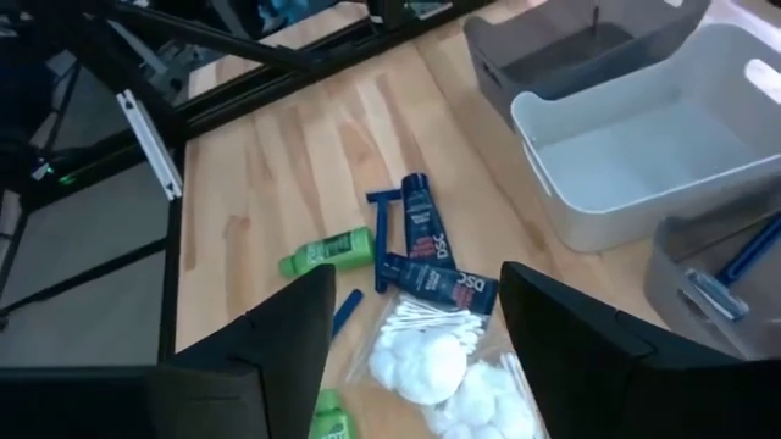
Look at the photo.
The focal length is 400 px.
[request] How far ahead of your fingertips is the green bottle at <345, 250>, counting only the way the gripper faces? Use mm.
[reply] about 254 millimeters
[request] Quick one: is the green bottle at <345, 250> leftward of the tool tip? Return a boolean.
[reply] true
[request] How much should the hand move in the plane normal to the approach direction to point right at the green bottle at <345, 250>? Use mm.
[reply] 52 millimeters left, 109 millimeters down
